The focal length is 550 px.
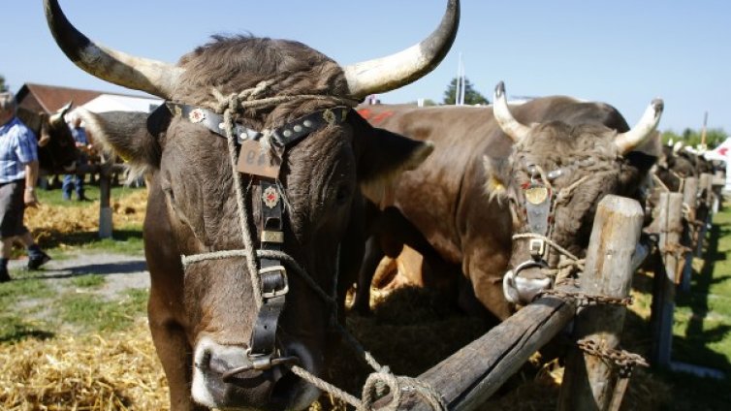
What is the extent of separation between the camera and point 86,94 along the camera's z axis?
42906 millimetres

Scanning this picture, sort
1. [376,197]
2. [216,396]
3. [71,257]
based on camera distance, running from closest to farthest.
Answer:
[216,396], [376,197], [71,257]

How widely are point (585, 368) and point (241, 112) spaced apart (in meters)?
1.86

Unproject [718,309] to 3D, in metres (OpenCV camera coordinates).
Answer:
(4.78, 1.41, 7.43)

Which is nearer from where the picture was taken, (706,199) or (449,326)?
(449,326)

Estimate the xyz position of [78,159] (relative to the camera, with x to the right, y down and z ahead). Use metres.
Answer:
(-5.75, -0.92, 10.99)

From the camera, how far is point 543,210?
357 centimetres

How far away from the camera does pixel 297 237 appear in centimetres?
203

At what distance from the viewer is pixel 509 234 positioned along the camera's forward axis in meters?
4.39

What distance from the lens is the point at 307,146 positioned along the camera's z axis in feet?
6.93

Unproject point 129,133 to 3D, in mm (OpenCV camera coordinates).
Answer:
(-1102, -337, 2566)

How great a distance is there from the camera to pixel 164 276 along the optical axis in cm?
278

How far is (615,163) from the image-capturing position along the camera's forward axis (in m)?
3.64

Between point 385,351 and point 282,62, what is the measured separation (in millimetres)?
3180

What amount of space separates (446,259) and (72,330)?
12.1ft

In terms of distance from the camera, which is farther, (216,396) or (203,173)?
(203,173)

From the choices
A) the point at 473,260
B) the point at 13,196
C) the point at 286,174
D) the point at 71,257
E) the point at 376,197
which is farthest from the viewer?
the point at 71,257

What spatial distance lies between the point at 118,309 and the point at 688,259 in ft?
25.5

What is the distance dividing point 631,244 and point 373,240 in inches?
160

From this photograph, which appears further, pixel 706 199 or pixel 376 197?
pixel 706 199

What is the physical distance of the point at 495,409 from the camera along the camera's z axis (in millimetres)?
3986

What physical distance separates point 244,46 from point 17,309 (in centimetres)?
481

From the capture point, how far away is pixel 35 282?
6.69m
